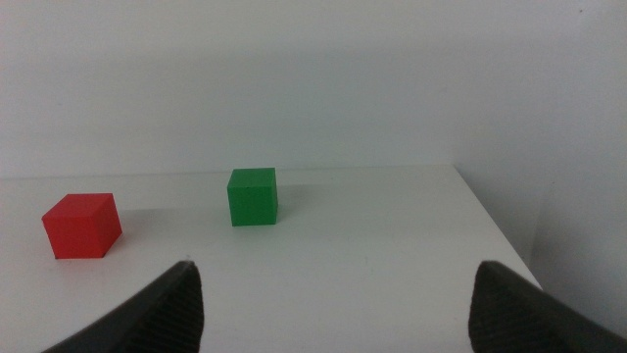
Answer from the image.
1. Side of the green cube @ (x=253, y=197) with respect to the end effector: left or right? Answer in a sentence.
Aligning the TCP with the green cube @ (x=253, y=197) requires a shift to the left.
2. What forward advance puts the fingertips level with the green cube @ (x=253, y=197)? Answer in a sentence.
The forward distance from the fingertips along the tool axis to the green cube @ (x=253, y=197) is 35.7 cm.
